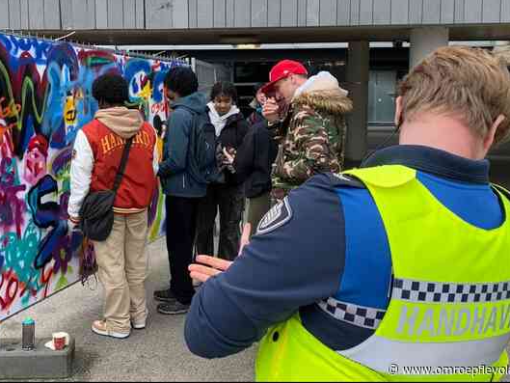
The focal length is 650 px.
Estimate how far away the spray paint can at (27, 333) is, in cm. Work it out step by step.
Endpoints: (28, 316), (28, 350)
True span ~ 20.2 cm
Apparent span = 350 - 316 = 34 px
Depth = focal length * true span / apparent span = 650 * 20.2 / 34 = 386.2 cm
